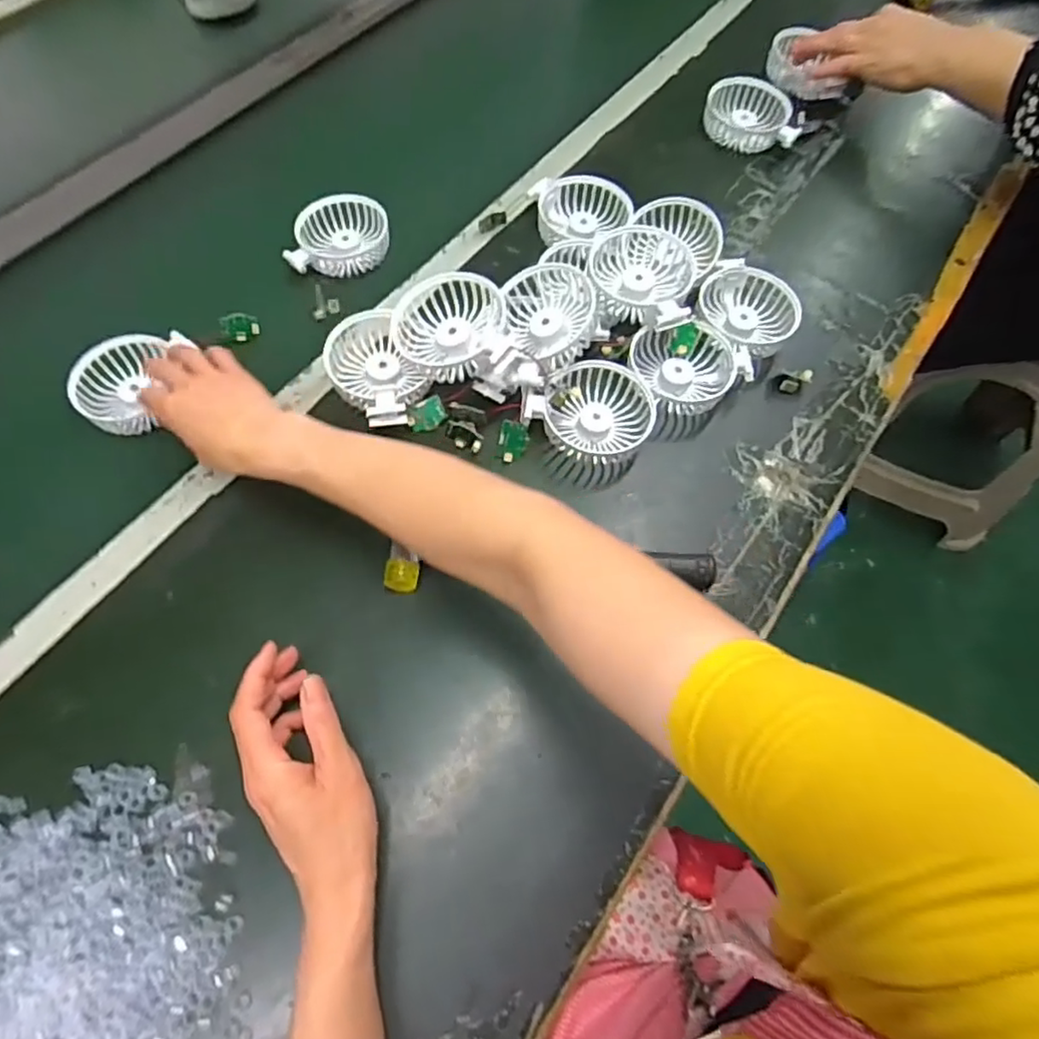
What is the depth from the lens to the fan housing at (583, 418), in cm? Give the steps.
Opposite edges: (549, 441), (643, 381)
True size across the line of sight ≈ 9.2 cm
Size in pixels = √((643 − 549)² + (441 − 381)²) = 112 px
Focal length ≈ 640 px
Distance from the camera = focal length × true size ÷ size in pixels = 640 × 9.2 ÷ 112 = 52.6 cm
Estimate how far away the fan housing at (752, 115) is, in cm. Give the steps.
Opposite edges: (703, 129), (801, 129)
True size across the line of sight ≈ 10.8 cm
Size in pixels = 801 − 703 = 98 px
Distance from the camera = focal length × true size ÷ size in pixels = 640 × 10.8 ÷ 98 = 70.5 cm
